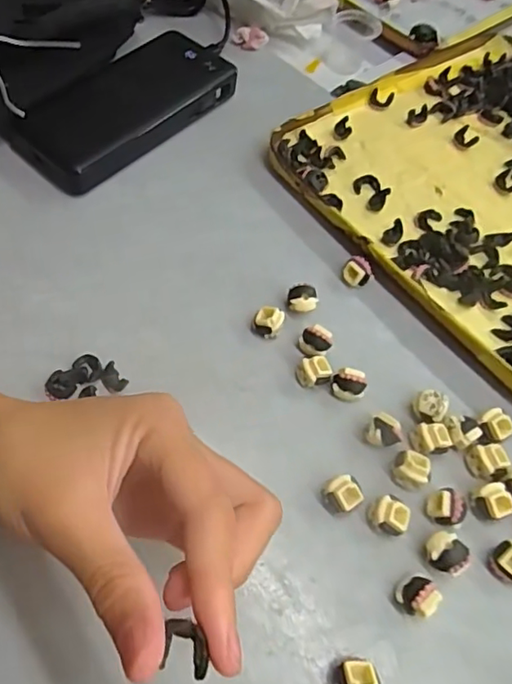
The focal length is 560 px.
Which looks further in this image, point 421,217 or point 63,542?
point 421,217

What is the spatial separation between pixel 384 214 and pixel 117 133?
7.04 inches

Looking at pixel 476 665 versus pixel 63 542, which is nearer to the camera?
pixel 63 542

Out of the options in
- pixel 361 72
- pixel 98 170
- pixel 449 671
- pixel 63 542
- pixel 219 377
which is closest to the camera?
pixel 63 542

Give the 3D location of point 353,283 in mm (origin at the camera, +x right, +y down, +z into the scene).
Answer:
(52, -38, 344)

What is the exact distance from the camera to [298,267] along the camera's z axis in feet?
1.133

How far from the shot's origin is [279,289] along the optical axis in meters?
0.334

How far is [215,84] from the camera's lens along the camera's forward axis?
38.7 cm

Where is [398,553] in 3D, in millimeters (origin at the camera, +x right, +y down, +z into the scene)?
(58, 92, 281)

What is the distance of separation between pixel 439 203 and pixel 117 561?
31.4 centimetres

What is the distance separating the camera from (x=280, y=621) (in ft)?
0.849

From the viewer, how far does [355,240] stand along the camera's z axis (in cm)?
35.2

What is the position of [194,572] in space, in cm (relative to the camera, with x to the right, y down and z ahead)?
(-2.0, 6.6, 17.1)

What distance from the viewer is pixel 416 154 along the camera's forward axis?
0.411m

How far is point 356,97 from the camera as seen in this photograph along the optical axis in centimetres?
41.7

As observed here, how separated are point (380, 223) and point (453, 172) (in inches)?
3.08

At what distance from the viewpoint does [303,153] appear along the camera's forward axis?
38.3 cm

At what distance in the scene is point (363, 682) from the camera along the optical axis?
0.799ft

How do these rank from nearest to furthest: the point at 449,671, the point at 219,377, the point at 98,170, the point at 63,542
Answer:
the point at 63,542
the point at 449,671
the point at 219,377
the point at 98,170

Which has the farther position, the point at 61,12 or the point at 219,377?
the point at 61,12

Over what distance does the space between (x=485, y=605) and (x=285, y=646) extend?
88 millimetres

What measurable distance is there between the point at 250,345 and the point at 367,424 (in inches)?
2.80

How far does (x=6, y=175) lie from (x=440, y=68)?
1.108 ft
